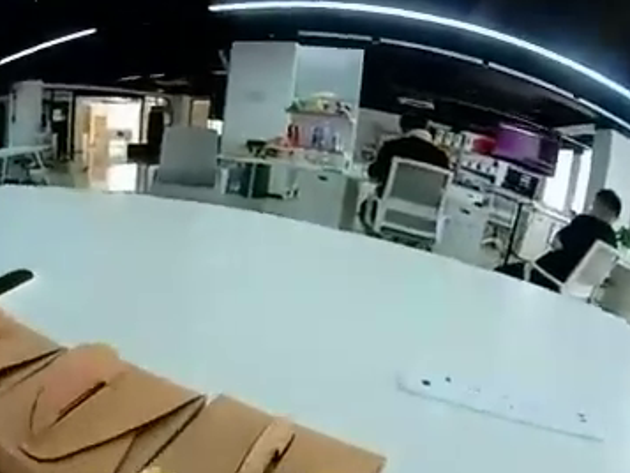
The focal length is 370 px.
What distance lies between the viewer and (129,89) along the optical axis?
4587 mm

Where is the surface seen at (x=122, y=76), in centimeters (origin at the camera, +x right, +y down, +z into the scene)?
(-258.1, -244.3, 450.7)

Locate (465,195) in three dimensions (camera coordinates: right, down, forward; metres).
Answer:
(1.261, -0.383, 2.938)

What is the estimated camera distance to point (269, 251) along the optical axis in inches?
27.73

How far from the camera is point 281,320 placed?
0.45 m

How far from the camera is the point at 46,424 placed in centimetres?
12.2

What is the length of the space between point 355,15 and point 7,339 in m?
4.68

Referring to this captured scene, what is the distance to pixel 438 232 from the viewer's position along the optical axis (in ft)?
8.40

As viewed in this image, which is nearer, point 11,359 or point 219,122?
point 11,359

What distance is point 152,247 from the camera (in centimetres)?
62.8

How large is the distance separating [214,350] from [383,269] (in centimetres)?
44.0

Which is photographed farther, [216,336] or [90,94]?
[90,94]

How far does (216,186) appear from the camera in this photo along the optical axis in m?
2.77

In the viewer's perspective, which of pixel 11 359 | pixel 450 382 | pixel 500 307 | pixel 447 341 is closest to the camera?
pixel 11 359

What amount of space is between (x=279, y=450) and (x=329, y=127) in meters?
3.78

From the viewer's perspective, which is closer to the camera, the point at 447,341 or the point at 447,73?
the point at 447,341

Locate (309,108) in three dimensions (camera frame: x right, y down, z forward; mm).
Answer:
(-11, -1346, 3757)

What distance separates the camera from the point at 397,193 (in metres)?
2.51

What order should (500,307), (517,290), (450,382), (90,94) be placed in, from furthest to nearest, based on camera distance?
(90,94), (517,290), (500,307), (450,382)

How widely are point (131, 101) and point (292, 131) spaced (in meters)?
2.60

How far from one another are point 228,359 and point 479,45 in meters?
4.80

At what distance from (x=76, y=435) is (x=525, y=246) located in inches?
161.04

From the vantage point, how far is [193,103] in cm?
489.6
